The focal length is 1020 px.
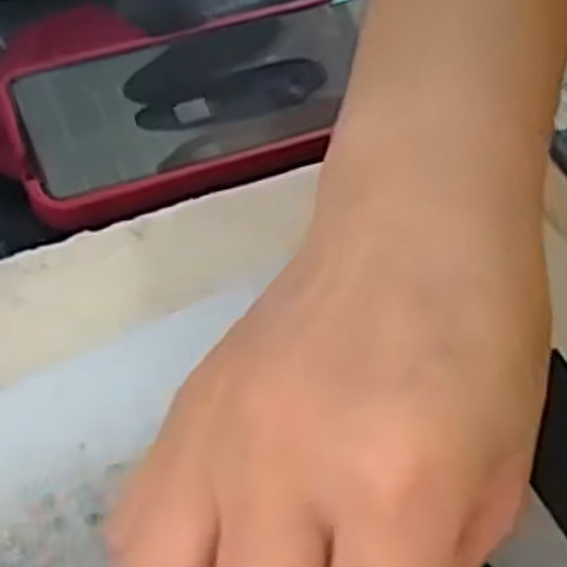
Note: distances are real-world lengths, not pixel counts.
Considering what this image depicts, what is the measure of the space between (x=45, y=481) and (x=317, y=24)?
0.239m

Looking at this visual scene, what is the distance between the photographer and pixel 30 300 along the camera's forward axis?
313 mm

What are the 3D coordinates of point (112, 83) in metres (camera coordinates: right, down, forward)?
(-0.066, -0.077, 0.395)

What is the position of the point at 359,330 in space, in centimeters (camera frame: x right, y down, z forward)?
(1.4, 0.9, 19.6)

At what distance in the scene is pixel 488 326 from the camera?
199 millimetres

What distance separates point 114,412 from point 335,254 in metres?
0.084

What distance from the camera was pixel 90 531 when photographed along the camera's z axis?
0.243 m

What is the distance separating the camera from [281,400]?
186mm

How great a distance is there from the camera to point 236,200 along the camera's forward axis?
0.342 m

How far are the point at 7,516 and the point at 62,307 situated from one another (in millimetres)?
80

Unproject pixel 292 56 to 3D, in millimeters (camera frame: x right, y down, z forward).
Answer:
(3, -90, 410)

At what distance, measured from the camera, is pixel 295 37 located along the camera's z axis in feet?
1.364

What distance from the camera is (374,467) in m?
0.176

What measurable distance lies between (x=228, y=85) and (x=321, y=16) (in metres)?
0.055

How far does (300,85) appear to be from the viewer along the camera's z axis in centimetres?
39.9

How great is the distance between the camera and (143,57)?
1.332 ft
